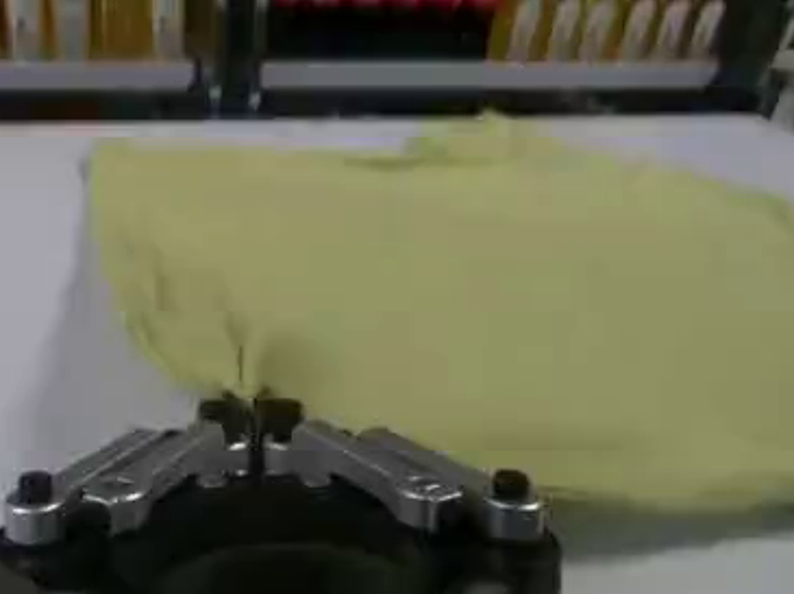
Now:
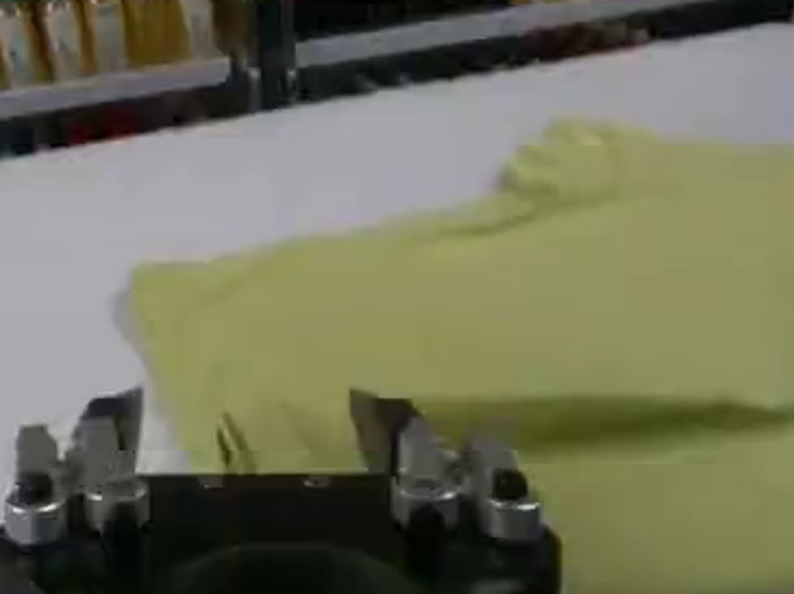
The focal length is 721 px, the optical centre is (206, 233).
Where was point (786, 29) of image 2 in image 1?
[742, 117]
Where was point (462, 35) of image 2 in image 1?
[433, 81]
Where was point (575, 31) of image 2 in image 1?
[545, 97]
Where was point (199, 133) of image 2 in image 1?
[135, 131]
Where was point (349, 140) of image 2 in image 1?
[293, 162]
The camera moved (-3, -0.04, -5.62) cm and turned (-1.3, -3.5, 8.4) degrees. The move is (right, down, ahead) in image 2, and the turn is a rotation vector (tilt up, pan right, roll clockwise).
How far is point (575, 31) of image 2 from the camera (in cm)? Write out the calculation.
Same point in image 1: (545, 97)
Lens distortion: small
Corrected for the turn = (545, 97) rotated by (1.3, 3.5, -8.4) degrees = (576, 22)
Parallax in y = 22 − 31 = -9 px, too small to triangulate
Estimated depth ≈ 147.1 cm
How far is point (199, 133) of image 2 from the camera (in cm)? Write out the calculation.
Same point in image 1: (135, 131)
Lens distortion: small
Corrected for the turn = (135, 131) rotated by (1.3, 3.5, -8.4) degrees = (164, 123)
Parallax in x = 164 − 199 = -35 px
Pixels from centre = 164 − 206 = -42 px
Depth = (focal length × move right − pixels from centre × move ahead) / parallax = (721 × (-3) − (-42) × (-5.62)) / (-35) = (-2163 − 236.04) / (-35) = -2399.04 / (-35) = 68.5 cm
